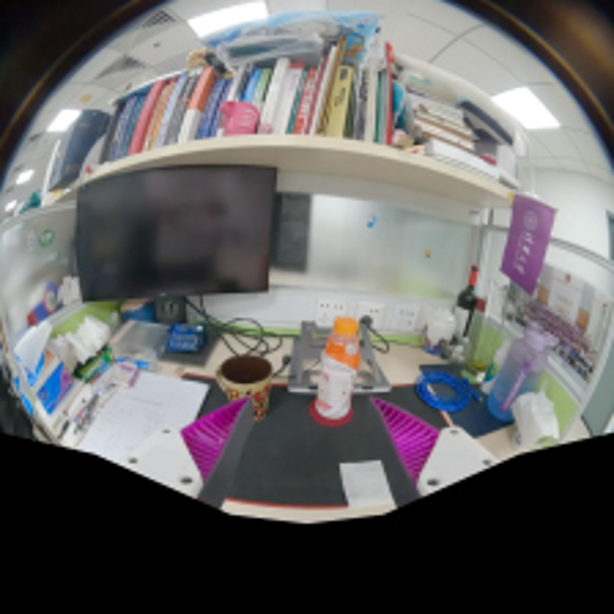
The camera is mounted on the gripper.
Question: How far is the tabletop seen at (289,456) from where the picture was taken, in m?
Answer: 0.331 meters

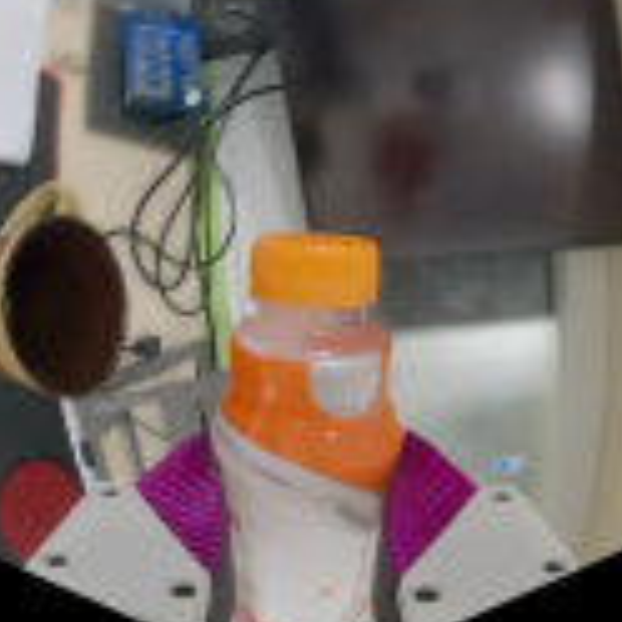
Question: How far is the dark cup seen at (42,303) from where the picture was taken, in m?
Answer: 0.236 meters

